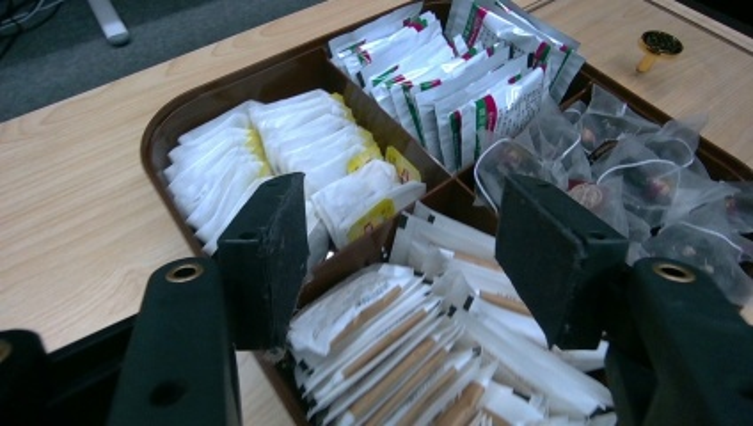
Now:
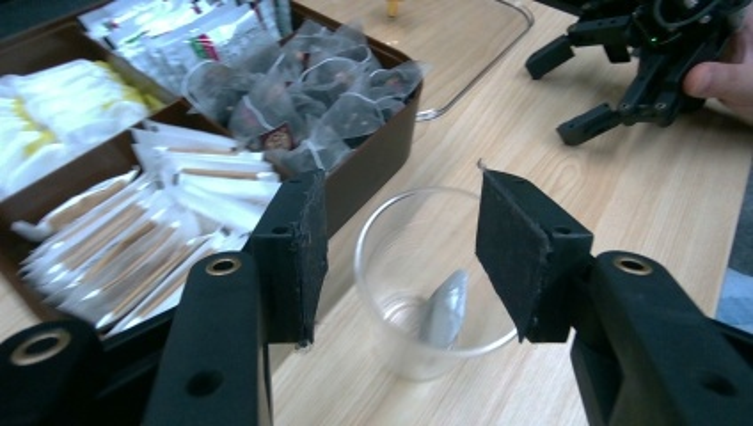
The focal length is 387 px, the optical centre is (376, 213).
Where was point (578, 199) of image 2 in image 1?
out of view
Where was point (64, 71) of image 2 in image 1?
[303, 104]
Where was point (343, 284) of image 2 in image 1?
out of view
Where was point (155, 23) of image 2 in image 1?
[405, 59]
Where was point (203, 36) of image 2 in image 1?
[488, 98]
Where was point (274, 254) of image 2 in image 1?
on the gripper
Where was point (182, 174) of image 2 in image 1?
[477, 299]
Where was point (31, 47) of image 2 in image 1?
[276, 72]
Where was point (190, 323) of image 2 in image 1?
on the gripper
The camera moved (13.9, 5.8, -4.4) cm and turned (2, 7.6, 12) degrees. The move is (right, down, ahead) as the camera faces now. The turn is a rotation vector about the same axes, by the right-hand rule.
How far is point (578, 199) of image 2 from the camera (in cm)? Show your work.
Same point in image 1: out of view, so can't triangulate
Depth by eye ≈ 29.0 cm
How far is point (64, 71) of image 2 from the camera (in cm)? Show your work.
Same point in image 1: (303, 104)
Lens distortion: small
With the camera's turn undone = (303, 104) rotated by (-2, -7.6, -12) degrees = (229, 138)
Disparity in x = 229 - 64 = 165 px
Pixels from centre = 229 - 376 = -147 px
Depth = (focal length · move right - pixels from centre · move ahead) / disparity = (387 · 13.9 - (-147) · (-4.4)) / 165 = (5379.3 - 646.8) / 165 = 4732.5 / 165 = 28.7 cm
